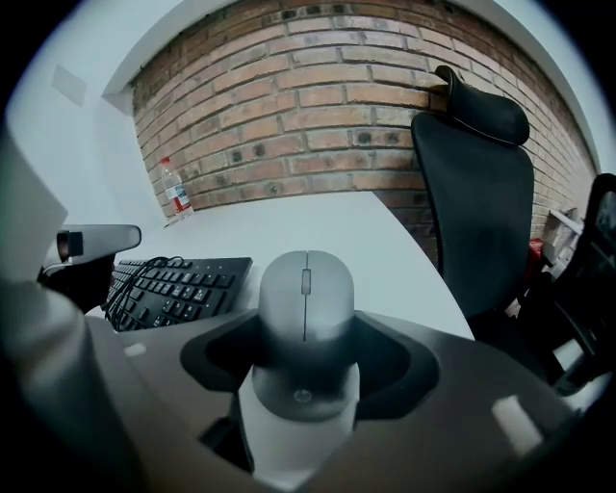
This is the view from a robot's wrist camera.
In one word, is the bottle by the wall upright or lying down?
Upright
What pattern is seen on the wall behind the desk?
Rows of reddish-brown bricks
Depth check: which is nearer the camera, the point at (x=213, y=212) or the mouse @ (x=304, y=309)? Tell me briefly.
The mouse @ (x=304, y=309), it seems.
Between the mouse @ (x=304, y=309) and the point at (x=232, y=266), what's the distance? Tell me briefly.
It's about 109 mm.
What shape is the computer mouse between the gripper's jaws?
The mouse is a rounded, elongated oval.
